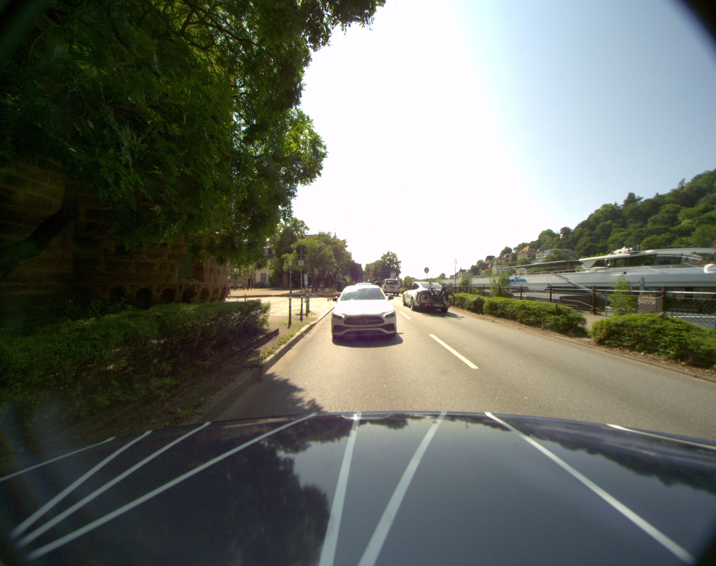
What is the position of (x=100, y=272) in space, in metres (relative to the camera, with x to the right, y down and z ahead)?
(-8.63, -0.44, 8.37)

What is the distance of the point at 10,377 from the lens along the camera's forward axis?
1.78m

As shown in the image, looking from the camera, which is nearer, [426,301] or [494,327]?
[494,327]

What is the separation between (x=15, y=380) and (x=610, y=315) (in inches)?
624

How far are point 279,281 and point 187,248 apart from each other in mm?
49011

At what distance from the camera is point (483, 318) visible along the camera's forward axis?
11.9m

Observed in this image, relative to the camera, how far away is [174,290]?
32.1 feet

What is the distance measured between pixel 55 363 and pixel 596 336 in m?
9.49

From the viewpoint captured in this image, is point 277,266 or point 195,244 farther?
point 277,266

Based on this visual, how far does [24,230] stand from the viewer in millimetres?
6876

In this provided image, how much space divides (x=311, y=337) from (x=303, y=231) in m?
48.4

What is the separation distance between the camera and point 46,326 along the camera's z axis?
233 inches

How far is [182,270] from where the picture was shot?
34.2ft

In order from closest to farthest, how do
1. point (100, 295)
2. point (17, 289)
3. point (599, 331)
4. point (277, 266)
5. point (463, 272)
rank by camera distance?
point (599, 331) → point (17, 289) → point (100, 295) → point (463, 272) → point (277, 266)

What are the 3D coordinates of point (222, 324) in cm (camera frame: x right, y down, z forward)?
(-238, 67, 437)

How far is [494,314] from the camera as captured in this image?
11469 mm

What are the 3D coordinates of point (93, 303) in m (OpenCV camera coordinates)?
(-8.52, 0.57, 8.06)

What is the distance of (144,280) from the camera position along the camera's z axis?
9074 mm

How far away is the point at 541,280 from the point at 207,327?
3091 centimetres

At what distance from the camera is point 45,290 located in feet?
24.2

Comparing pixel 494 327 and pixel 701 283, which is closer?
pixel 494 327

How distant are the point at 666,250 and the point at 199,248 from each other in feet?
93.4

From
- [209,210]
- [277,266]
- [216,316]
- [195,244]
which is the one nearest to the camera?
[195,244]
